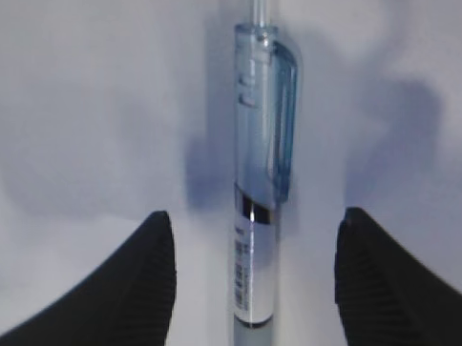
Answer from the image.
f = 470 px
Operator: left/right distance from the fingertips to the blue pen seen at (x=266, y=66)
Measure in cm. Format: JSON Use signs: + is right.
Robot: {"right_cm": 0.4}
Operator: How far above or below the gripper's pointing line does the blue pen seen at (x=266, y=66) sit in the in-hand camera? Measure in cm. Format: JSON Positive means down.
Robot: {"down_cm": -3.8}
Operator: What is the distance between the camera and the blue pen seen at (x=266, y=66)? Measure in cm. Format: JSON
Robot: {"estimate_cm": 11.6}
